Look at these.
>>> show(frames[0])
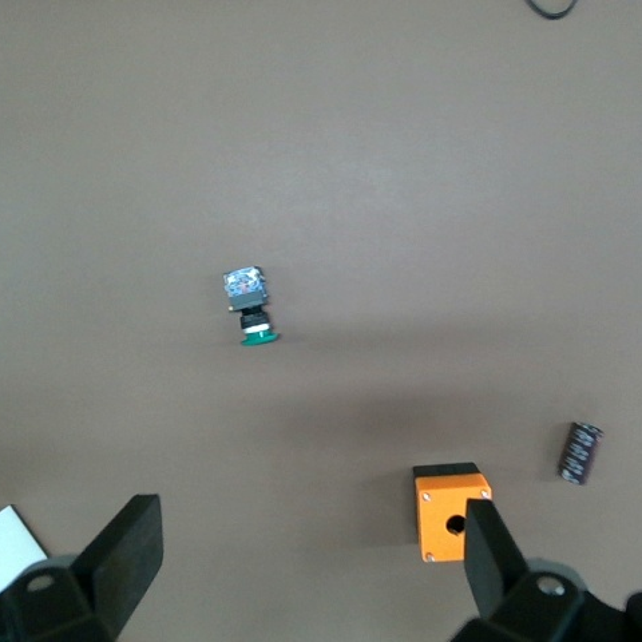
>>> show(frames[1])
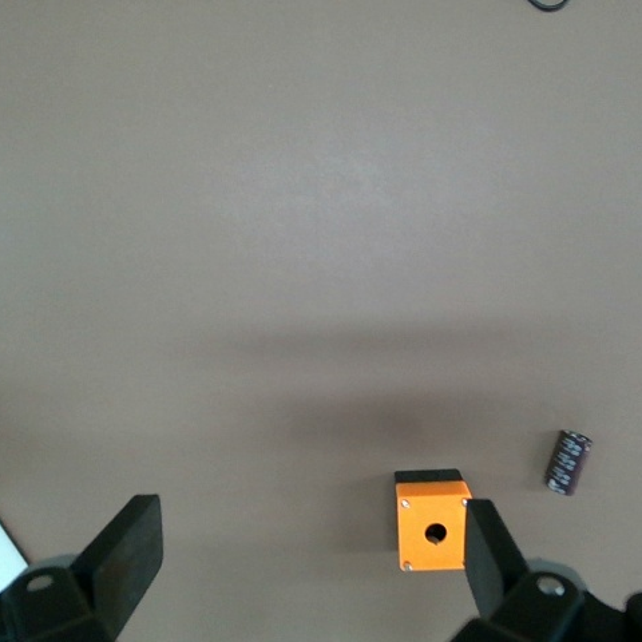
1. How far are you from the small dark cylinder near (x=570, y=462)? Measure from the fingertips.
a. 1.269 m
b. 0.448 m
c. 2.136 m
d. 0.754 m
b
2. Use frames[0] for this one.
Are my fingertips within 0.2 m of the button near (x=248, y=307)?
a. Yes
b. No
b
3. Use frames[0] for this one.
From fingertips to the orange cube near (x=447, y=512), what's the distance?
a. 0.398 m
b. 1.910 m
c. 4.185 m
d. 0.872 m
a
